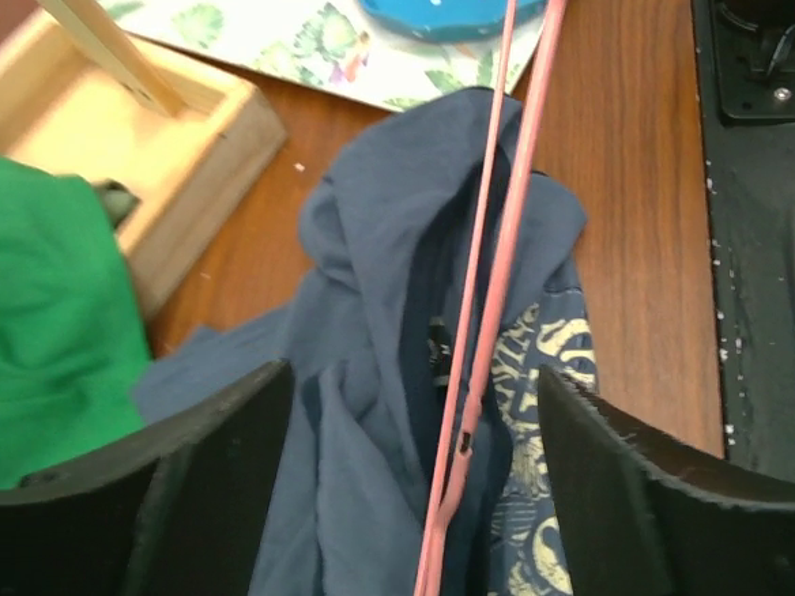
> When the fabric @ (72, 346) is moved to the cloth @ (387, 221), does it go right or left in the photo?
1. left
2. right
2.
> Is 14 cm forward too far, in the sense that the gripper's fingertips would go past the fabric @ (72, 346)?
1. Yes
2. No
1.
> in the photo, does the cloth @ (387, 221) have to go down or up to get to the fabric @ (72, 346)?
1. up
2. down
2.
